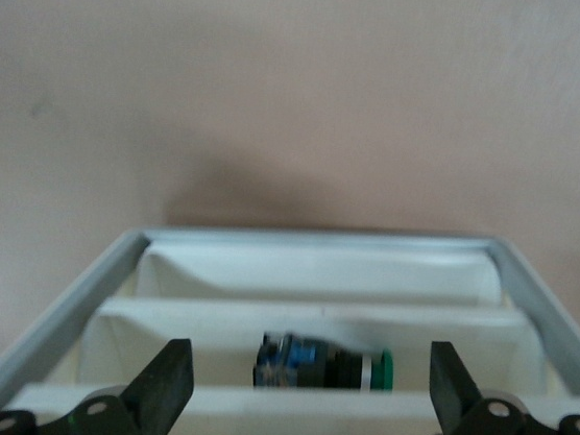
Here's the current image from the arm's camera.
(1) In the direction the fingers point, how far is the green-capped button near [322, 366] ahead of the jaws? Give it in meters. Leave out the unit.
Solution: 0.055
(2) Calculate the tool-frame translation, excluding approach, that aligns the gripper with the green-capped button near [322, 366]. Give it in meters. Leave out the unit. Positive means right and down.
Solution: [0.002, 0.028]
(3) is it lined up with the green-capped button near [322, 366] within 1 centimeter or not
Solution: no
